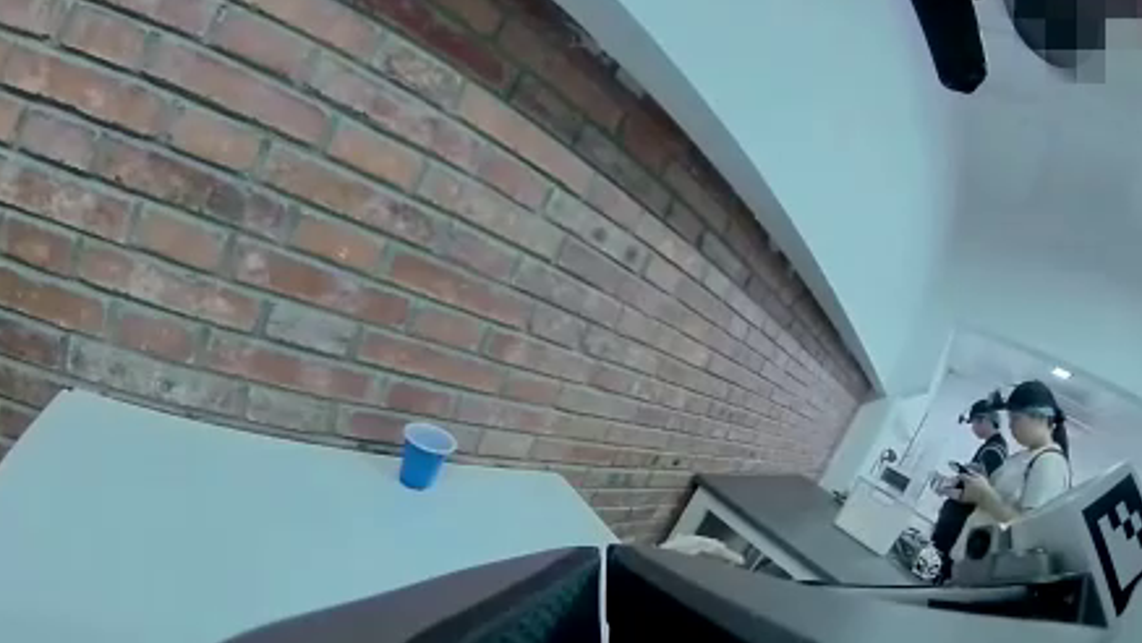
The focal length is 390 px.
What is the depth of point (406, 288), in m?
0.519
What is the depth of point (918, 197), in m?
1.429
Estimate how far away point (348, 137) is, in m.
0.401
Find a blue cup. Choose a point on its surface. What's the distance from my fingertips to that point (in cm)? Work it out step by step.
Where the fingertips would meet: at (631, 538), depth: about 11.0 cm
Blue cup: at (427, 445), depth: about 54.1 cm
Forward = object depth - fingertip depth = 54.1 - 11.0 = 43.1 cm
Right of the fingertips: about -26.5 cm
Down from the fingertips: about 7.7 cm
Straight-line distance = sqrt(forward^2 + right^2 + down^2) = sqrt(43.1^2 + (-26.5)^2 + 7.7^2) = 51.2 cm
